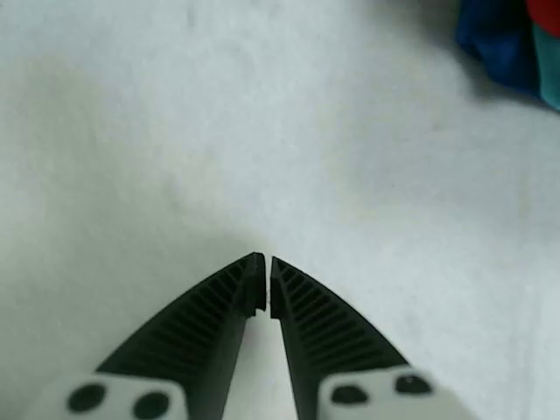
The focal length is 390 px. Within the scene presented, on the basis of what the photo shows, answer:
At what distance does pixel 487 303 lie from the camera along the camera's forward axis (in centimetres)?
13.4

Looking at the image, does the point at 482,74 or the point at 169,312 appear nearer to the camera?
the point at 169,312

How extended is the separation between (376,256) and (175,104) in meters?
0.089

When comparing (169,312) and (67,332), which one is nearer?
(169,312)

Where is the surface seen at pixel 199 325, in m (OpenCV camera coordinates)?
(-0.021, 0.028, 0.095)

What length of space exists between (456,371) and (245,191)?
0.093 meters

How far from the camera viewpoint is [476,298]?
134 mm

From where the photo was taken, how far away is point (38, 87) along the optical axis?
0.466ft

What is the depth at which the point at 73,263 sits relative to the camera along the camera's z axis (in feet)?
0.442

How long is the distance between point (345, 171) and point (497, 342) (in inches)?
3.01

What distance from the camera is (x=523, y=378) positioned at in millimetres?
131

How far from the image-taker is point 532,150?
0.139 m

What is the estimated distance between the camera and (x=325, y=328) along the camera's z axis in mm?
95

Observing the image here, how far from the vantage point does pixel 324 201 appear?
137 millimetres

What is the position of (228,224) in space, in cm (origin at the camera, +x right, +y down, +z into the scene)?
(-2.1, 0.5, 13.6)

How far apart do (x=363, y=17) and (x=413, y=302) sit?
103 millimetres

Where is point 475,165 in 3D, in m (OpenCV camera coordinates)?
(0.065, -0.016, 0.139)

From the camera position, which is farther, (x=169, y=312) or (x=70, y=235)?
(x=70, y=235)

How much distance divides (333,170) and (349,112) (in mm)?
22

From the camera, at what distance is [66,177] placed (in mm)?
138

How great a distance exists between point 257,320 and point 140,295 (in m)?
0.041
